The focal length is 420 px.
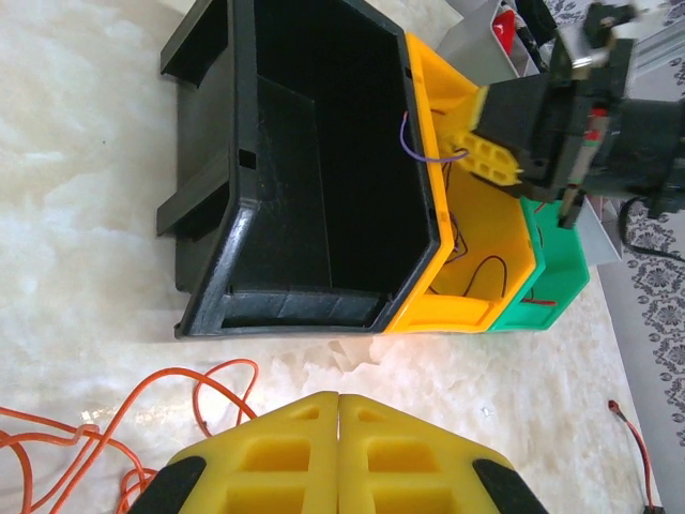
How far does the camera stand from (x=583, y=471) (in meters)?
0.452

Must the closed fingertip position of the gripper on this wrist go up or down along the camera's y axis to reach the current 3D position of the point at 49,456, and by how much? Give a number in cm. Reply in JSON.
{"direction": "down", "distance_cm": 3.7}

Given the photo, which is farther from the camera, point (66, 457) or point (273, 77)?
point (273, 77)

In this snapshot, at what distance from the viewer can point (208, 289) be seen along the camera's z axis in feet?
0.523

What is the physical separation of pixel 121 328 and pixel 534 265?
0.870ft

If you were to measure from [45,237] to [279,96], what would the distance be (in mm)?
168

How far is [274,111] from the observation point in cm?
27.1

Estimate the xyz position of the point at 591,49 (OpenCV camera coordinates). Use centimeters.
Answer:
(15.3, -12.6, 24.9)

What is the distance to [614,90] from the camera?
0.682 ft

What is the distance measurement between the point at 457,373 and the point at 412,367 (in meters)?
0.058

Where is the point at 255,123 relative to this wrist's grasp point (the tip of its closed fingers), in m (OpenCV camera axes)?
(-0.030, -0.084, 0.060)

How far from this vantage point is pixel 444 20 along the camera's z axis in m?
0.514

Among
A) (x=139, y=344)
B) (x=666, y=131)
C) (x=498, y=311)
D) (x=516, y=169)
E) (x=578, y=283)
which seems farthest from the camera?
(x=578, y=283)

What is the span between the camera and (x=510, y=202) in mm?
314

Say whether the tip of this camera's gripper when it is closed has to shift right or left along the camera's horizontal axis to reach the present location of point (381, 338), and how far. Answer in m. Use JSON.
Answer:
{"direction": "right", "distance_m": 0.031}

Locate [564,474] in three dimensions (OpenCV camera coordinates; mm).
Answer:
(231, 216, 419)

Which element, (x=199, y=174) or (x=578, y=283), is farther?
(x=578, y=283)

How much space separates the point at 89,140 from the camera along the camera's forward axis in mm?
190

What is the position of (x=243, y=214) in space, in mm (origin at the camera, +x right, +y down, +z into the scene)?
(-32, -16, 145)

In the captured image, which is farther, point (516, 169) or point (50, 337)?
point (516, 169)

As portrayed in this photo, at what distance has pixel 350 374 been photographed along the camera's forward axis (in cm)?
26.0

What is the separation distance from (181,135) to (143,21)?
2.68 inches

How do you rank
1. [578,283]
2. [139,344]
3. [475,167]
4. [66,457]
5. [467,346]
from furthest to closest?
[578,283], [467,346], [475,167], [139,344], [66,457]

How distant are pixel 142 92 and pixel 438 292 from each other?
251mm

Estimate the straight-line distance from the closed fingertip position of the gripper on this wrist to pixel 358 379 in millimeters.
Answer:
175

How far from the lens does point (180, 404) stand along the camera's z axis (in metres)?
0.187

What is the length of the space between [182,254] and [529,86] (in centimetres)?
21.8
